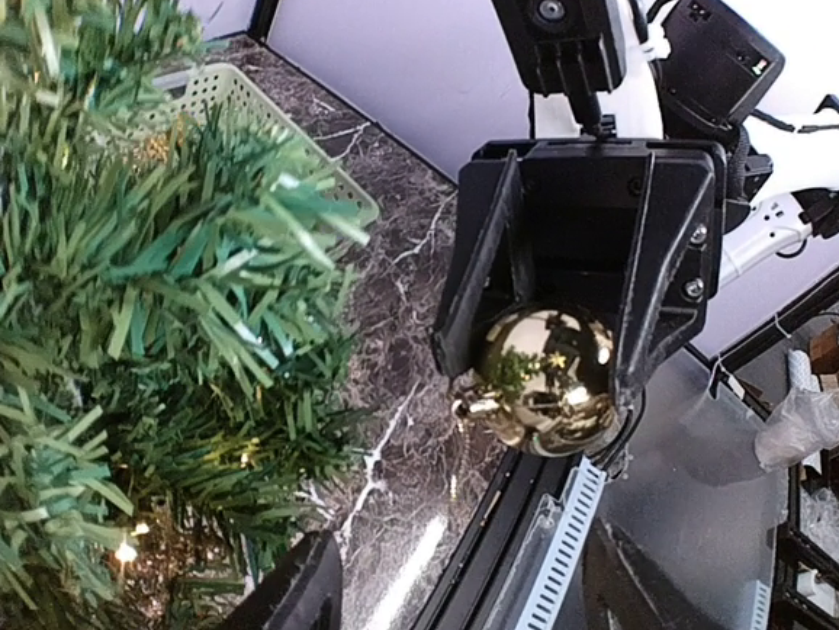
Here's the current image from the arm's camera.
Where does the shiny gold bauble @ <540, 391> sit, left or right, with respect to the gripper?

Right

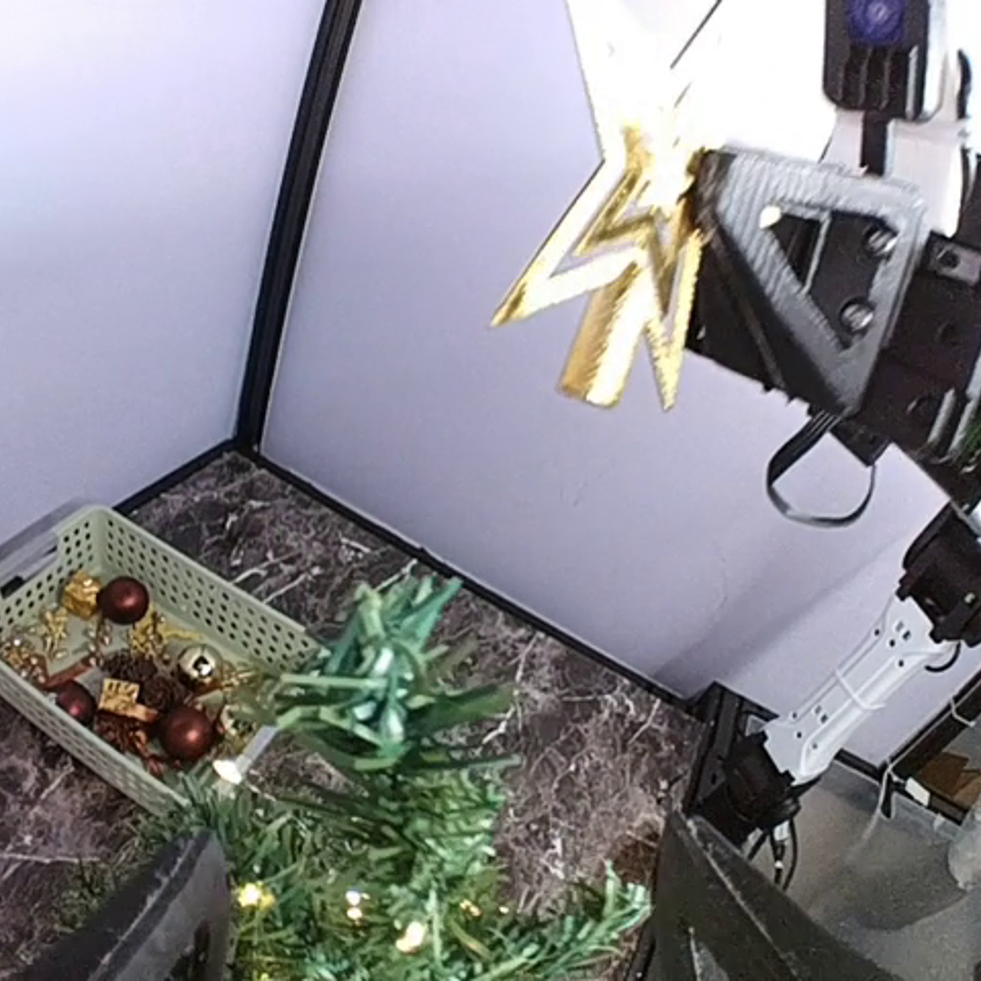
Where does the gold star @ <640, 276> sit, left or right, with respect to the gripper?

Right

